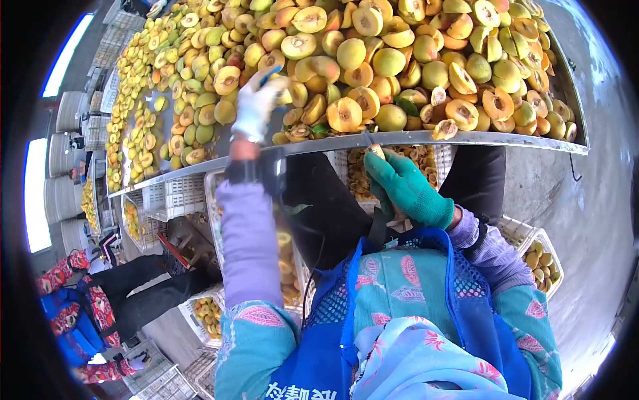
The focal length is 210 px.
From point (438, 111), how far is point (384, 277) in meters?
0.28

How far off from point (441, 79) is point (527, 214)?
80.7cm

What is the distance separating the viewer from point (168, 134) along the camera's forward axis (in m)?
0.50

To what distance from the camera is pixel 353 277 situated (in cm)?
21.5

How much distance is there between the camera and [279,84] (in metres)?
0.27

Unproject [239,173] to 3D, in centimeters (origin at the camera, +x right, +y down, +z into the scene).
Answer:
(-13.9, -4.1, 27.2)

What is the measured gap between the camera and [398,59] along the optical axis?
0.861 feet

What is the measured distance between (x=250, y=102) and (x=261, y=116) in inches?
1.20

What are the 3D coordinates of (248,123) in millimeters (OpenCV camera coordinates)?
(-128, -115, 266)

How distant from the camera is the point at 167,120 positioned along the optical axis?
0.51 m

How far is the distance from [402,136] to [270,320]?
1.047 ft

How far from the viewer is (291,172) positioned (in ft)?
1.28

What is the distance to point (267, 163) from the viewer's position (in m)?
0.28

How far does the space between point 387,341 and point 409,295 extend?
9.8 cm

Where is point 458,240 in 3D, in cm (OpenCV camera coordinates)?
(16.7, 5.3, 23.7)

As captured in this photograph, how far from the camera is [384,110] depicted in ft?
1.02

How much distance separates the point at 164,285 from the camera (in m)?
0.76

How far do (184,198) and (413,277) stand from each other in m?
1.05
